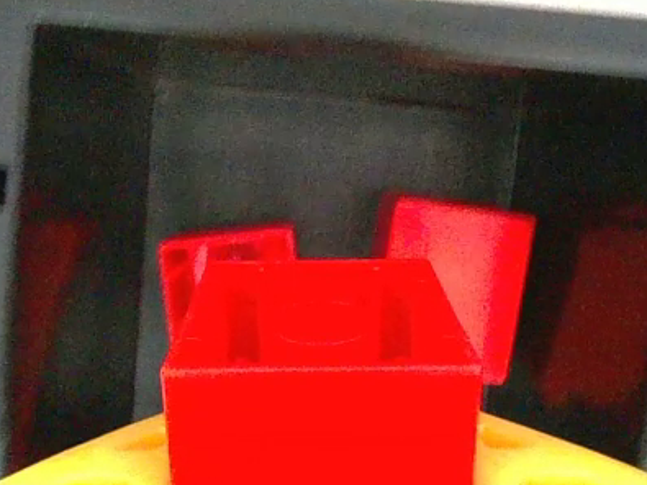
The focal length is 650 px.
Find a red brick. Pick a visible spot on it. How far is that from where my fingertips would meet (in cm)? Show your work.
Where the fingertips would meet: at (322, 447), depth ≈ 9.3 cm
Red brick: at (323, 439), depth ≈ 5.6 cm
Forward = object depth − fingertip depth = 5.6 − 9.3 = -3.7 cm
Right of the fingertips ≈ 0.0 cm
Down from the fingertips ≈ -1.5 cm
Straight-line distance = √(forward² + right² + down²) = √((-3.7)² + 0.0² + (-1.5)²) = 4.0 cm
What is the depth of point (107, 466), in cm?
7.3
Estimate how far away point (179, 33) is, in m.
0.10
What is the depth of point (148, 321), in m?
0.18
